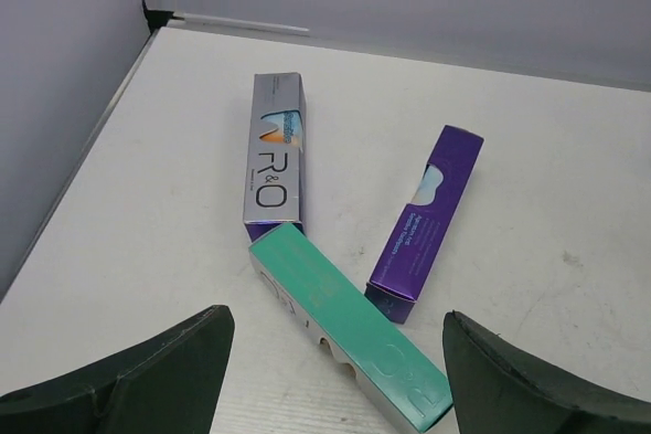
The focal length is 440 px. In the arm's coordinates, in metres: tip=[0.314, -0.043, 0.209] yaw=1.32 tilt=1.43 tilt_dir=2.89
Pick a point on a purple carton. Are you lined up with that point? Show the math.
Purple carton: pixel (428, 222)
Spot straight below the gripper: (332, 431)
Offset right in the image ≈ 0.071 m
Offset up in the image ≈ 0.153 m
Image right, in the arm's axes = (cos(yaw), sin(yaw)) = (cos(1.32), sin(1.32)) = (0.248, 0.969)
Image up, in the arm's axes = (-sin(yaw), cos(yaw)) = (-0.969, 0.248)
Move = offset right × image right + offset up × image up = 0.071 × (0.248, 0.969) + 0.153 × (-0.969, 0.248) = (-0.131, 0.107) m
New position = tip + move = (0.314, -0.043) + (-0.131, 0.107) = (0.183, 0.064) m
Distance to move = √((-0.131)² + 0.107²) = 0.169 m
Lined up (within 0.02 m)? 0.169 ≥ 0.02, so no
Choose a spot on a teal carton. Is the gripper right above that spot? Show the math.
Teal carton: pixel (320, 289)
Spot straight below the gripper: (332, 431)
Offset right in the image ≈ -0.013 m
Offset up in the image ≈ 0.090 m
Image right, in the arm's axes = (cos(yaw), sin(yaw)) = (cos(1.32), sin(1.32)) = (0.248, 0.969)
Image up, in the arm's axes = (-sin(yaw), cos(yaw)) = (-0.969, 0.248)
Move = offset right × image right + offset up × image up = -0.013 × (0.248, 0.969) + 0.090 × (-0.969, 0.248) = (-0.090, 0.010) m
New position = tip + move = (0.314, -0.043) + (-0.090, 0.010) = (0.224, -0.033) m
Distance to move = √((-0.090)² + 0.010²) = 0.091 m
Lined up (within 0.02 m)? 0.091 ≥ 0.02, so no
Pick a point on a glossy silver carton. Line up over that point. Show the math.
Glossy silver carton: pixel (274, 149)
Spot straight below the gripper: (332, 431)
Offset right in the image ≈ -0.062 m
Offset up in the image ≈ 0.232 m
Image right, in the arm's axes = (cos(yaw), sin(yaw)) = (cos(1.32), sin(1.32)) = (0.248, 0.969)
Image up, in the arm's axes = (-sin(yaw), cos(yaw)) = (-0.969, 0.248)
Move = offset right × image right + offset up × image up = -0.062 × (0.248, 0.969) + 0.232 × (-0.969, 0.248) = (-0.240, -0.003) m
New position = tip + move = (0.314, -0.043) + (-0.240, -0.003) = (0.074, -0.046) m
Distance to move = √((-0.240)² + (-0.003)²) = 0.240 m
Lined up to begin with (within 0.02 m)? 0.240 ≥ 0.02, so no
